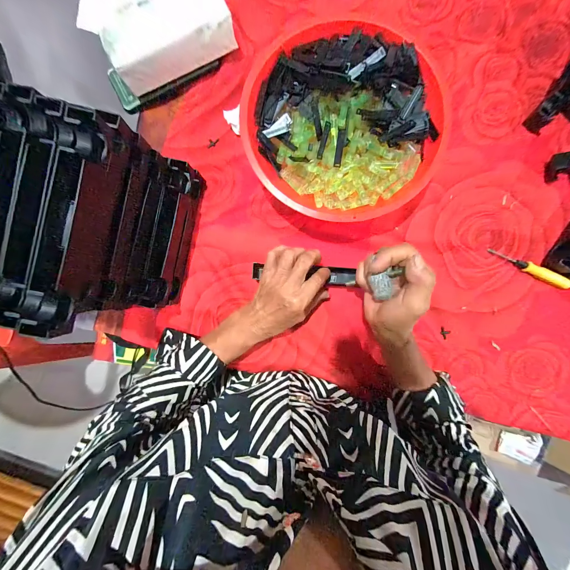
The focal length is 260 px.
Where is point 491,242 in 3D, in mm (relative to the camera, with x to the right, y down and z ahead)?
(306, -64, 382)

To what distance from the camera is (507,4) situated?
0.370 meters

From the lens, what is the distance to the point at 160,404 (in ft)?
0.988

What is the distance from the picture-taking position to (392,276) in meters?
0.274

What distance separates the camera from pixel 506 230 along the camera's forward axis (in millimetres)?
384

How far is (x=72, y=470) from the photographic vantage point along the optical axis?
228 mm

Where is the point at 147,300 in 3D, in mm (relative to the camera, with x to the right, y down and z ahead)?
(-179, 20, 335)

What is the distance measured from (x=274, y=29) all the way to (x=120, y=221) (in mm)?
365

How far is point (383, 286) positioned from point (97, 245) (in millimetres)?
293

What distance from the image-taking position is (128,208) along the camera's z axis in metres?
0.284

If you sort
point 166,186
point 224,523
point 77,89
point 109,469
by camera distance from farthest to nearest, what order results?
point 77,89 → point 166,186 → point 109,469 → point 224,523

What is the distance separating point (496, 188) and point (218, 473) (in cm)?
50.1

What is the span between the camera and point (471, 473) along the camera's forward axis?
0.886 ft

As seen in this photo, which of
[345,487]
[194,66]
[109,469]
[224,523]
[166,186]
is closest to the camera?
[224,523]

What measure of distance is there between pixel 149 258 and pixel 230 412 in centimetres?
21.6

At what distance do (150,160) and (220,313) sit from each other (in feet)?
0.706

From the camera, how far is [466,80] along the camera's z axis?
0.370 m

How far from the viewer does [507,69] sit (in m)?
0.375

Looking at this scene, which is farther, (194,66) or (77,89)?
(77,89)

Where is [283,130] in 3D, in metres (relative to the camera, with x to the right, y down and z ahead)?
(-0.003, -0.203, 0.338)

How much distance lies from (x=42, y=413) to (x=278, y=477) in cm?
157.8

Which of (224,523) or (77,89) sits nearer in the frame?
(224,523)
